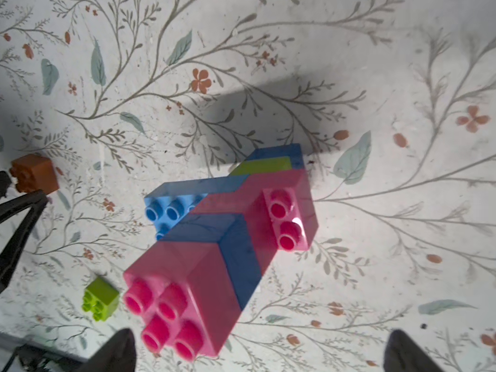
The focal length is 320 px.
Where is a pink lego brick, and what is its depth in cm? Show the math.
Location: (180, 294)
Endpoints: (159, 241), (198, 354)
Size in pixels = sqrt((198 - 159)**2 + (354 - 241)**2) = 120 px
Actual size ~ 4.1 cm
Distance from the camera = focal length * actual size / size in pixels = 320 * 4.1 / 120 = 10.9 cm
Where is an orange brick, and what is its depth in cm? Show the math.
Location: (32, 170)
Endpoints: (27, 154), (37, 190)
Size in pixels = sqrt((37 - 27)**2 + (190 - 154)**2) = 37 px
Actual size ~ 3.5 cm
Distance from the camera = focal length * actual size / size in pixels = 320 * 3.5 / 37 = 30.3 cm
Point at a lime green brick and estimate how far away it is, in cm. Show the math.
Location: (274, 164)
Endpoints: (234, 169), (291, 162)
Size in pixels = sqrt((291 - 234)**2 + (169 - 162)**2) = 57 px
Actual size ~ 3.3 cm
Distance from the camera = focal length * actual size / size in pixels = 320 * 3.3 / 57 = 18.5 cm
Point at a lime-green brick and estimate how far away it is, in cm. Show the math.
Location: (101, 296)
Endpoints: (86, 288), (113, 311)
Size in pixels = sqrt((113 - 86)**2 + (311 - 288)**2) = 35 px
Actual size ~ 3.8 cm
Distance from the camera = focal length * actual size / size in pixels = 320 * 3.8 / 35 = 34.7 cm
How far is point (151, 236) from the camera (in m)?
0.290
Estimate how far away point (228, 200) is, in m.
0.149
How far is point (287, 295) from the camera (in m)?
0.249
